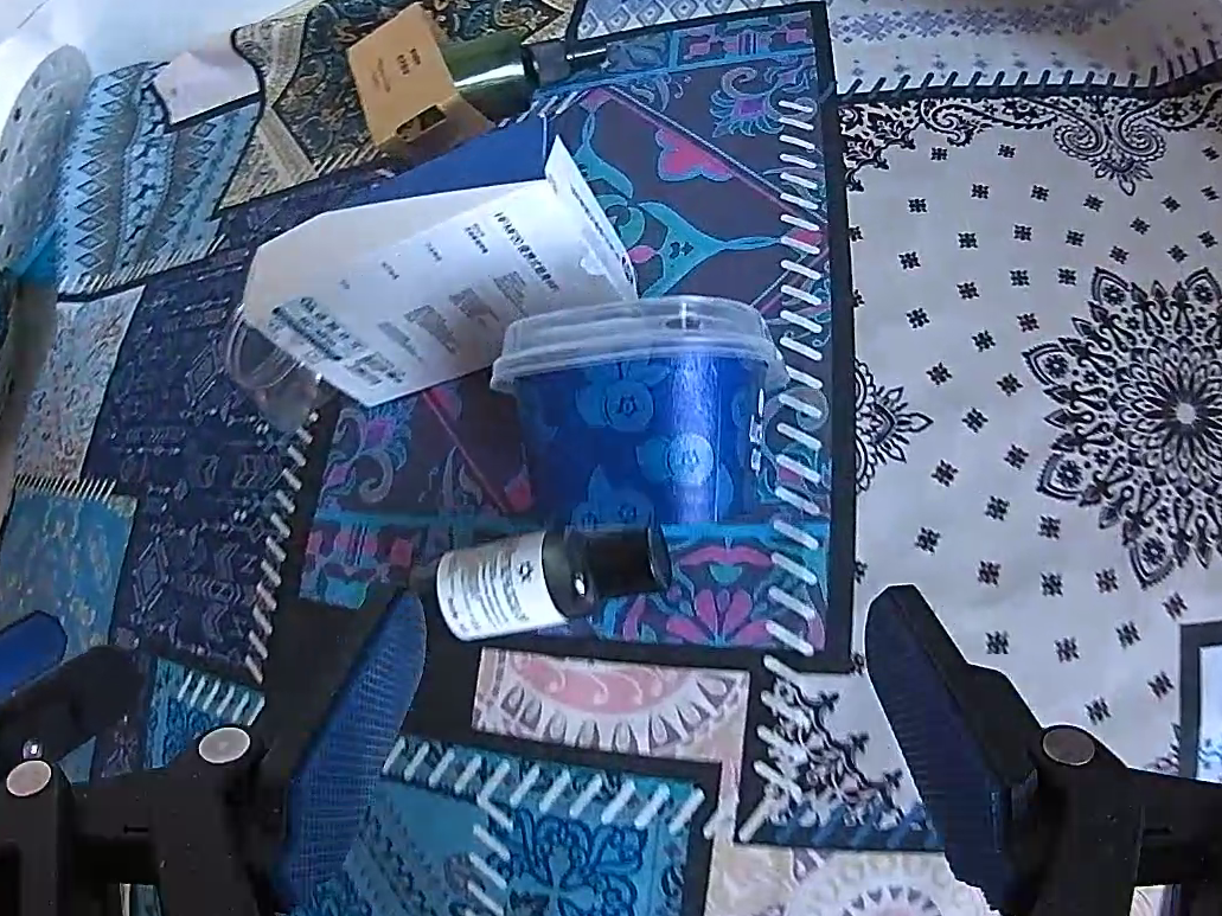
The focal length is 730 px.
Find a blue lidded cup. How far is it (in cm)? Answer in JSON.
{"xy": [644, 411], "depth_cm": 16.4}
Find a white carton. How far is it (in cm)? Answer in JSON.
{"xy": [435, 289], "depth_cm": 21.7}
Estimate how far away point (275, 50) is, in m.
0.386
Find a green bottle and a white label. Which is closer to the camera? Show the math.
Green bottle: pixel (499, 62), depth: about 28.4 cm
White label: pixel (530, 578), depth: about 19.4 cm
Compare the depths: 19.4 < 28.4
Closer to the camera: white label
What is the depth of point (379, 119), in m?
0.261
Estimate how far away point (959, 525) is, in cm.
18.8
